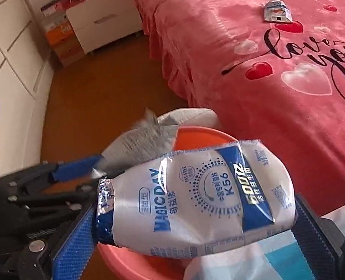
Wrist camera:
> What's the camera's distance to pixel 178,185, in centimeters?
roughly 10.3 centimeters
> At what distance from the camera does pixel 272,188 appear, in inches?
roughly 3.8 inches
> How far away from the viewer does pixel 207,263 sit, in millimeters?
roughly 162 millimeters
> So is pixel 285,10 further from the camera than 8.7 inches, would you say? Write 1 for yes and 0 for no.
1
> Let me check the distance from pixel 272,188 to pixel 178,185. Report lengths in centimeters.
roughly 4.2 centimeters
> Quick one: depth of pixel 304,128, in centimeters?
roughly 29.6 centimeters
